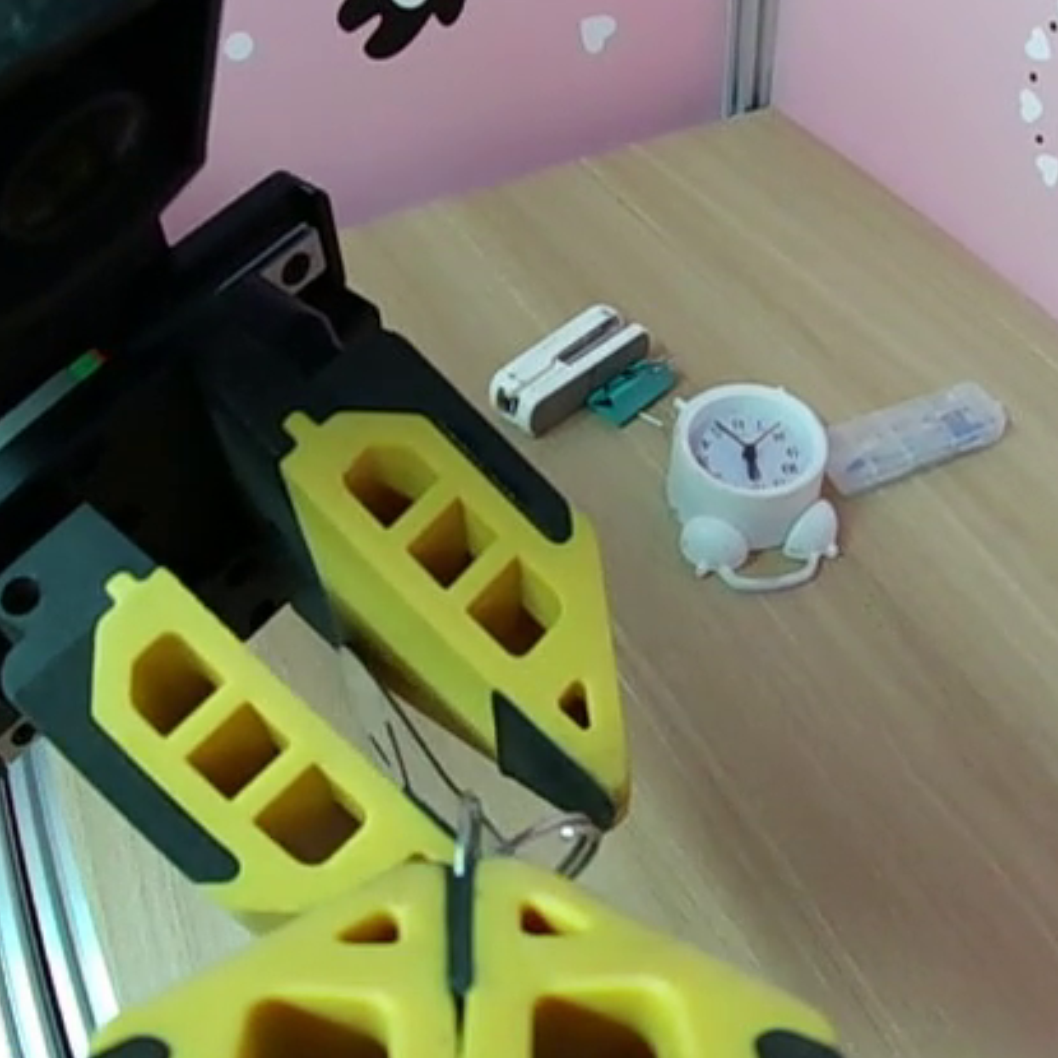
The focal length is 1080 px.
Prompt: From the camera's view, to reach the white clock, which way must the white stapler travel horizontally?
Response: Right.

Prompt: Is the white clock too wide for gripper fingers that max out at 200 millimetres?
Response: No.

